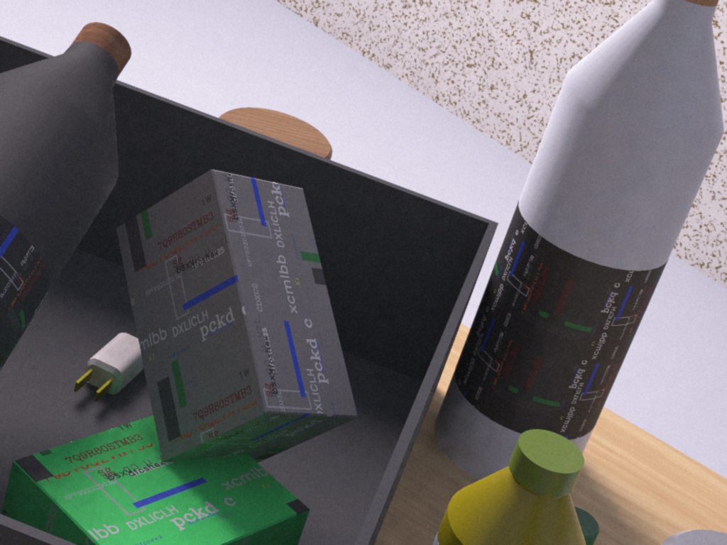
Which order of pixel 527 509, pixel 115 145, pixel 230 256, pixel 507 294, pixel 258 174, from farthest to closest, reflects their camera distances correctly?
pixel 258 174 > pixel 507 294 > pixel 115 145 > pixel 230 256 > pixel 527 509

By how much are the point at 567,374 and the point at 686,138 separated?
15.0 cm

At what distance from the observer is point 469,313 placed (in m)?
2.92

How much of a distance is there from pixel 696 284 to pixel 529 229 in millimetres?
2536

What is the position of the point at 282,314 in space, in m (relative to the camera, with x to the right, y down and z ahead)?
(-0.039, 0.020, 0.759)

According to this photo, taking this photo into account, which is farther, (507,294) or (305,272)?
(507,294)

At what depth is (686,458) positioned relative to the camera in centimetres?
99.3

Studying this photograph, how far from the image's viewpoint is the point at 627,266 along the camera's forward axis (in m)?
0.84

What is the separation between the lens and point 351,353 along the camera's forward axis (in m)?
0.98

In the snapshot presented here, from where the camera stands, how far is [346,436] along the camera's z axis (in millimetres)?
903

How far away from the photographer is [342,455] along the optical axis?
885 millimetres

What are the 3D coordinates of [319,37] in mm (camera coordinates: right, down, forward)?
(-108, -583, 3909)

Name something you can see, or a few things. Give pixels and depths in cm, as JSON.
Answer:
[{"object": "charger", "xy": [113, 366], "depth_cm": 86.5}]

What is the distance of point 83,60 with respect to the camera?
816mm

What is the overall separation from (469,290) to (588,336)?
0.07 m

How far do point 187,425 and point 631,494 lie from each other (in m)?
0.31

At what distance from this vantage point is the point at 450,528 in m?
0.69

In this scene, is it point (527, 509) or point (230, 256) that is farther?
point (230, 256)
